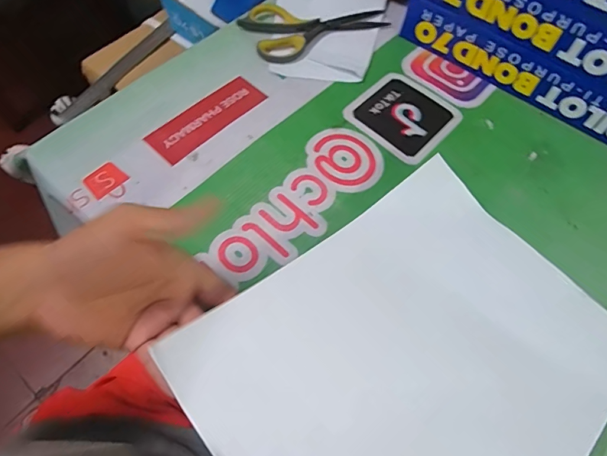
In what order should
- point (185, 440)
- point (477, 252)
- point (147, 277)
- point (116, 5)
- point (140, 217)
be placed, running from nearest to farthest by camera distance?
point (140, 217) < point (147, 277) < point (477, 252) < point (185, 440) < point (116, 5)

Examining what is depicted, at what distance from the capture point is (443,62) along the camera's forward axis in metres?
0.475

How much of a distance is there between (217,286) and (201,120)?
7.25 inches

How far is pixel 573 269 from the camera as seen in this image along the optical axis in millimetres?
364

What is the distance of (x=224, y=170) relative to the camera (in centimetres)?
38.9

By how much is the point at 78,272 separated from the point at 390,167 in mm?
277

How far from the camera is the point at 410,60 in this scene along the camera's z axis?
473mm

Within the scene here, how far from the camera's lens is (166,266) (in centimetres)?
28.8

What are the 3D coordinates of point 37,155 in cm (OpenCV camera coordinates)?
(-24.8, -6.7, 38.9)

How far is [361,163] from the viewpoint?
0.401 meters

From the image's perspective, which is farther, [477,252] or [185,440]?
[185,440]

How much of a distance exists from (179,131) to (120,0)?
1.018 metres

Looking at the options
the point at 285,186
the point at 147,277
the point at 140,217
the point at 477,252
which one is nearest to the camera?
the point at 140,217

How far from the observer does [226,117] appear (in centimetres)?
41.7

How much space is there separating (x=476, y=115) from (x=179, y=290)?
1.120 feet

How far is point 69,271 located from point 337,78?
327 mm

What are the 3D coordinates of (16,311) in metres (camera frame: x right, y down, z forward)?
(-0.175, 0.051, 0.253)

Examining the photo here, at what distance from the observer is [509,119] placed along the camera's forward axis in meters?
0.437

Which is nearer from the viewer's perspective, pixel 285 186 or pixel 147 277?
pixel 147 277

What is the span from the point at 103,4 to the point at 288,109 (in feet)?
3.488

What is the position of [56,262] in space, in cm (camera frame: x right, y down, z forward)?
(-14.8, 2.1, 25.0)

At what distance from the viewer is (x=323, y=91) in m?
0.444
